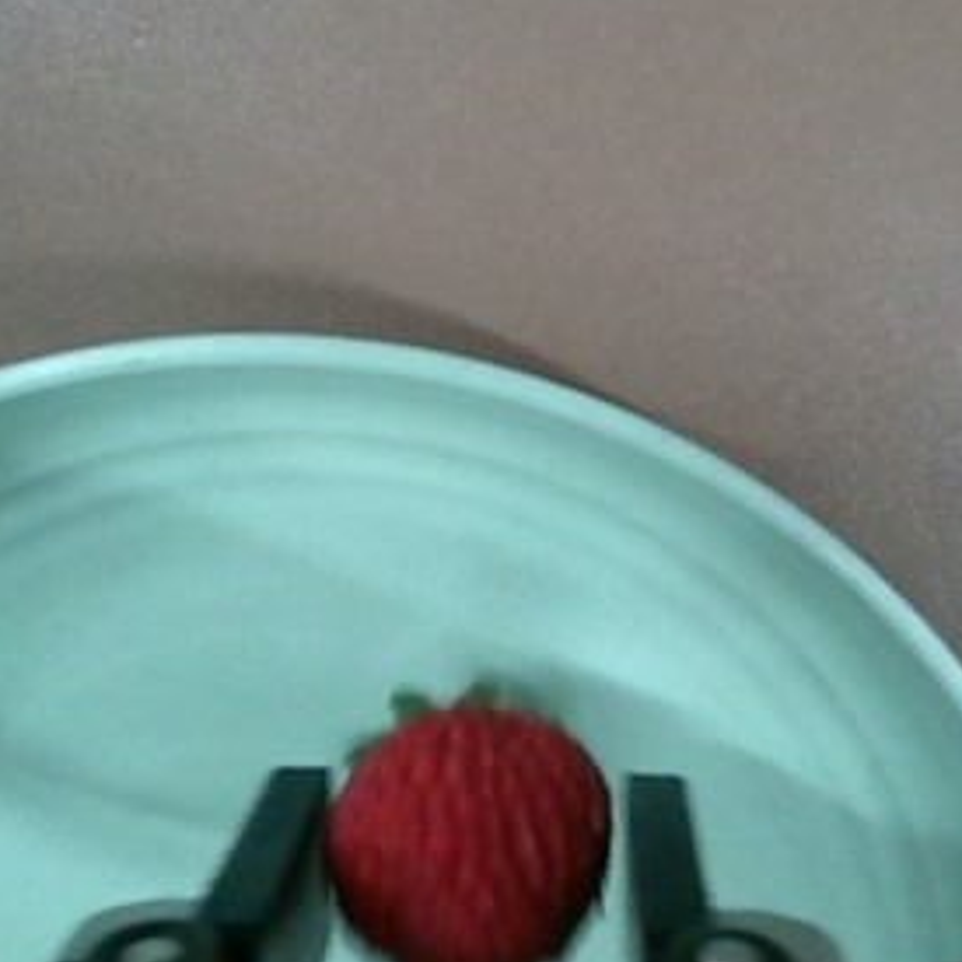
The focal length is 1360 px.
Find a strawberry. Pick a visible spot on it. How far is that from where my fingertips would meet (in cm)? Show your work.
Where the fingertips would meet: at (475, 902), depth ≈ 16.4 cm
Strawberry: at (467, 830), depth ≈ 13.2 cm
Forward = object depth − fingertip depth = 13.2 − 16.4 = -3.2 cm
Right of the fingertips ≈ 0.1 cm
Down from the fingertips ≈ -1.9 cm
Distance = √(forward² + right² + down²) = √((-3.2)² + 0.1² + (-1.9)²) = 3.7 cm
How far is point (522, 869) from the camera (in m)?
0.132
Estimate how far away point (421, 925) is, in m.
0.130
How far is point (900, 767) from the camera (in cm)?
16.4
